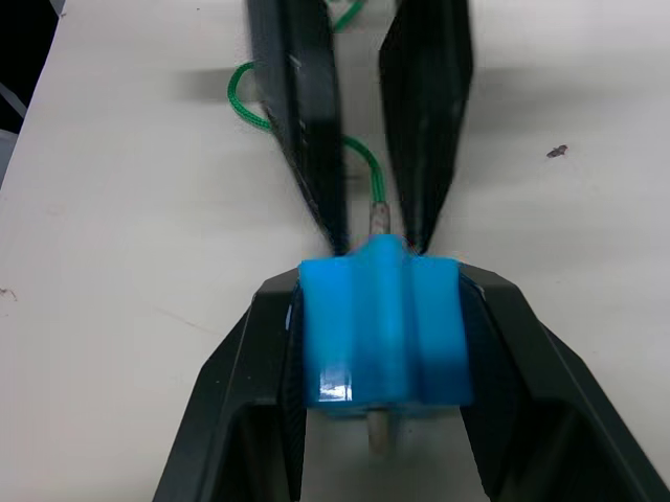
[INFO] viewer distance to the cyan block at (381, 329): 7.0 centimeters
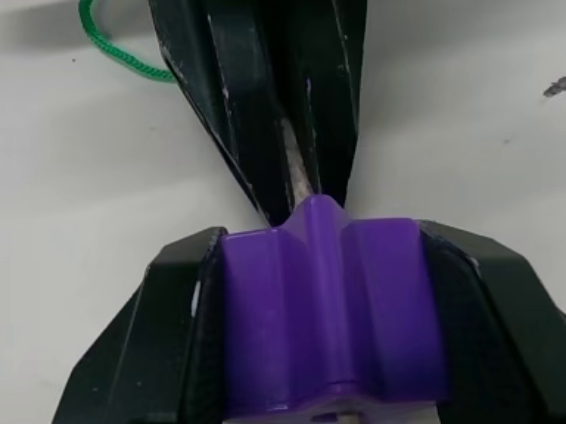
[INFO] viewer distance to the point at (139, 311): 6.9 centimeters
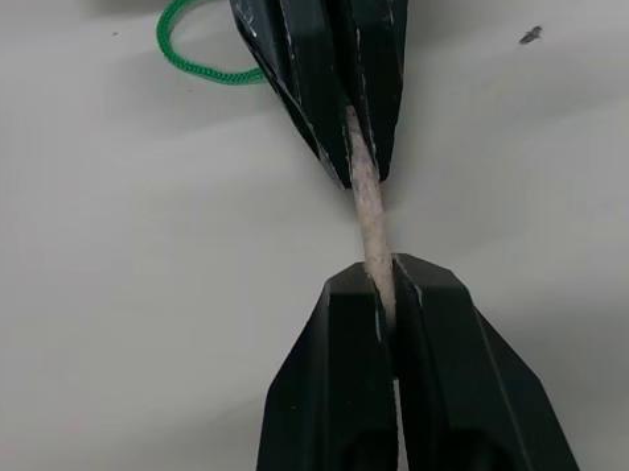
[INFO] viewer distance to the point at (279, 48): 9.5 centimeters
